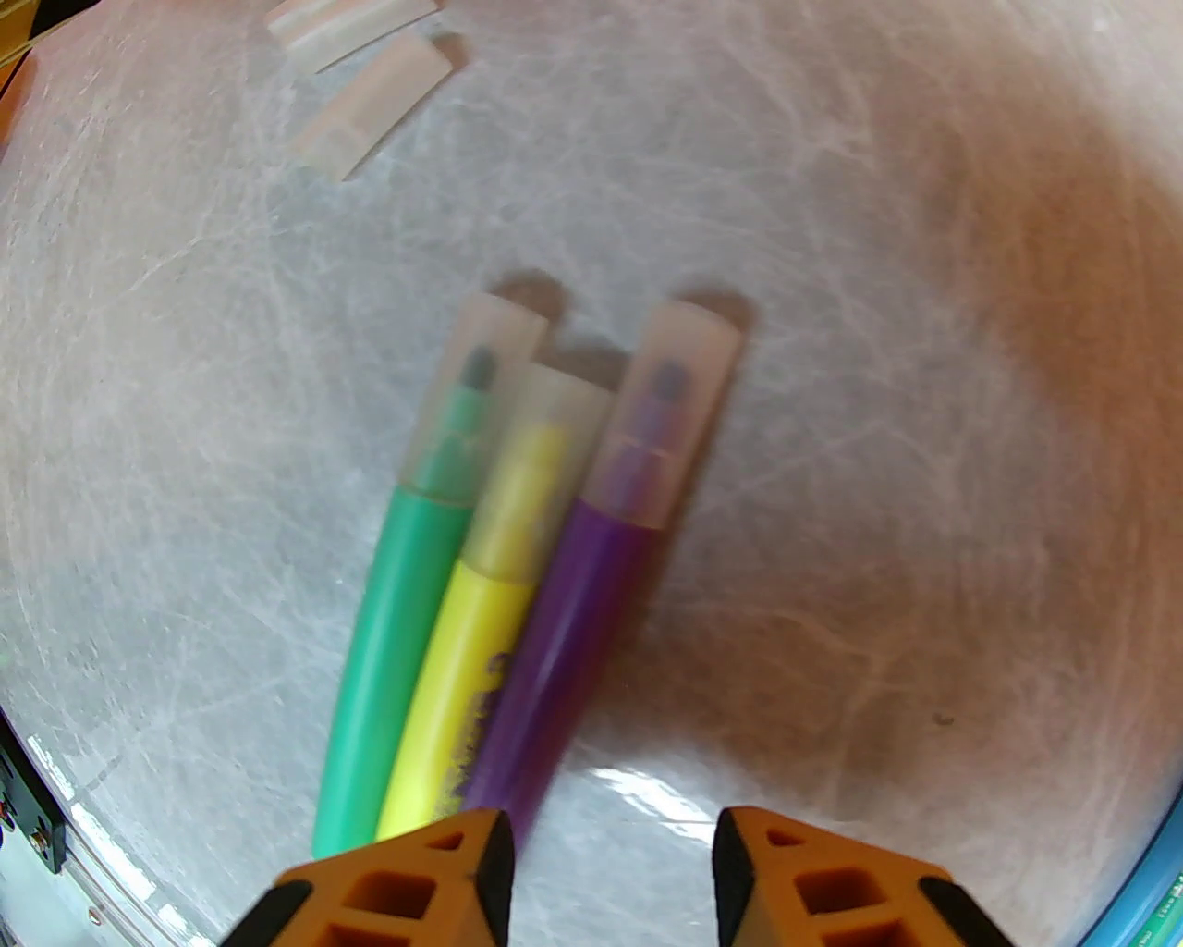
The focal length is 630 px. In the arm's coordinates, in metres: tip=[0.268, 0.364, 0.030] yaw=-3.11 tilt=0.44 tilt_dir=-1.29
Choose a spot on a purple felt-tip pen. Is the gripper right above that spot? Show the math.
Purple felt-tip pen: at (676, 379)
Spot straight below the gripper: (624, 752)
Error right in the image ≈ 0.009 m
Error up in the image ≈ 0.071 m
Image right, in the arm's axes = (cos(yaw), sin(yaw)) = (cos(-3.11), sin(-3.11)) = (-1.000, -0.032)
Image up, in the arm's axes = (-sin(yaw), cos(yaw)) = (0.032, -1.000)
Move = error right × image right + error up × image up = 0.009 × (-1.000, -0.032) + 0.071 × (0.032, -1.000) = (-0.007, -0.071) m
Target = tip + move = (0.268, 0.364) + (-0.007, -0.071) = (0.261, 0.293) m
Distance to move = √((-0.007)² + (-0.071)²) = 0.071 m
Lined up (within 0.02 m)? 0.071 ≥ 0.02, so no
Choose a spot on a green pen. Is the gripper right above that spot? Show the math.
Green pen: at (494, 340)
Spot straight below the gripper: (624, 752)
Error right in the image ≈ -0.021 m
Error up in the image ≈ 0.078 m
Image right, in the arm's axes = (cos(yaw), sin(yaw)) = (cos(-3.11), sin(-3.11)) = (-1.000, -0.032)
Image up, in the arm's axes = (-sin(yaw), cos(yaw)) = (0.032, -1.000)
Move = error right × image right + error up × image up = -0.021 × (-1.000, -0.032) + 0.078 × (0.032, -1.000) = (0.023, -0.077) m
Target = tip + move = (0.268, 0.364) + (0.023, -0.077) = (0.291, 0.287) m
Distance to move = √(0.023² + (-0.077)²) = 0.080 m
Lined up (within 0.02 m)? 0.080 ≥ 0.02, so no
